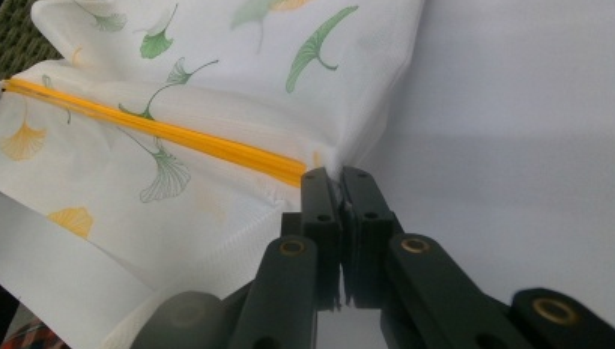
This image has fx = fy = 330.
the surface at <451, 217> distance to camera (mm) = 149
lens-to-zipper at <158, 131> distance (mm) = 211
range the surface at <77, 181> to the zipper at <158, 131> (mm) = 85
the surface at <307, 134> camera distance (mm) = 156
